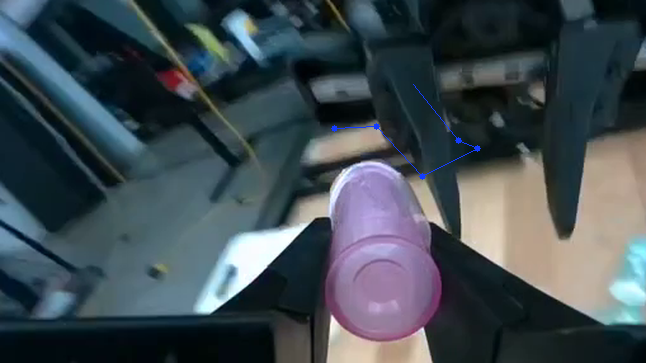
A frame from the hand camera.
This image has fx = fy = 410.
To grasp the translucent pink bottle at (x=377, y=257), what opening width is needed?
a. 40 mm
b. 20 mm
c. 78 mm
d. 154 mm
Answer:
b
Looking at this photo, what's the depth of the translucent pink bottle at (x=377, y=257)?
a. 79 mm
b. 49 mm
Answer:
a
